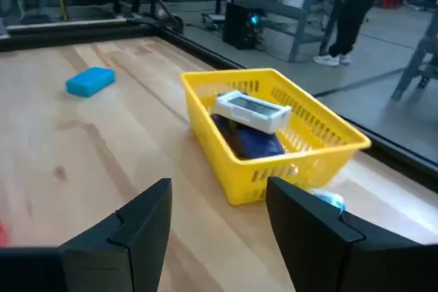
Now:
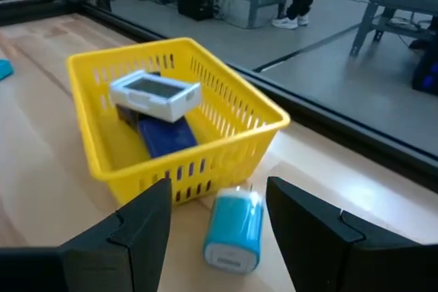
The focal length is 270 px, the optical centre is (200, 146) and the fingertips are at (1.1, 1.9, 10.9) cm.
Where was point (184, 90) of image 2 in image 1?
[280, 110]
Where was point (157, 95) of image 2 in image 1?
[256, 111]
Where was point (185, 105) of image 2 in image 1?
[279, 122]
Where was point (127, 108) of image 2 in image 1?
[230, 119]
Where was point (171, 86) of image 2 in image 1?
[267, 106]
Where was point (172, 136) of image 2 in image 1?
[265, 145]
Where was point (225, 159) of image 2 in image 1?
[308, 168]
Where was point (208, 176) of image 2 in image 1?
[294, 179]
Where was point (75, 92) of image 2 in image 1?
[190, 101]
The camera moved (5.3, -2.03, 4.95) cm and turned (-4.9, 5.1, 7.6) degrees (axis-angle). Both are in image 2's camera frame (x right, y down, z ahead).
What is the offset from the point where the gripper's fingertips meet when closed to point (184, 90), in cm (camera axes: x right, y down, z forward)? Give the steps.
Same point in image 1: (280, 110)
Lens distortion: small
Corrected for the turn = (280, 110) rotated by (4.9, -5.1, -7.6) degrees = (249, 79)
Parallax in x = 249 - 184 = 65 px
Pixels from centre = 249 - 200 = 49 px
Depth = (focal length * move right - pixels from centre * move ahead) / parallax = (270 * 5.3 - 49 * 4.95) / 65 = (1431 - 242.55) / 65 = 1188.45 / 65 = 18.3 cm
Right of the camera = (x - centre x) * depth / focal length = (184 - 200) * 18.3 / 270 = -1.1 cm
Down from the camera = (y - centre y) * depth / focal length = (90 - 146) * 18.3 / 270 = -3.8 cm
Offset = (right, down, depth) - fingertips = (-1.1, -3.8, 18.3) - (1.1, 1.9, 10.9) = (-2.2, -5.7, 7.4) cm
Between the fingers? no
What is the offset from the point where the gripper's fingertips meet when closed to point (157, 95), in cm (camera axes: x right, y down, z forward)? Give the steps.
Same point in image 1: (256, 111)
Lens distortion: small
Corrected for the turn = (256, 111) rotated by (4.9, -5.1, -7.6) degrees = (225, 82)
Parallax in x = 225 - 157 = 68 px
Pixels from centre = 225 - 200 = 25 px
Depth = (focal length * move right - pixels from centre * move ahead) / parallax = (270 * 5.3 - 25 * 4.95) / 68 = (1431 - 123.75) / 68 = 1307.25 / 68 = 19.2 cm
Right of the camera = (x - centre x) * depth / focal length = (157 - 200) * 19.2 / 270 = -3.1 cm
Down from the camera = (y - centre y) * depth / focal length = (95 - 146) * 19.2 / 270 = -3.6 cm
Offset = (right, down, depth) - fingertips = (-3.1, -3.6, 19.2) - (1.1, 1.9, 10.9) = (-4.2, -5.5, 8.3) cm
Between the fingers? no
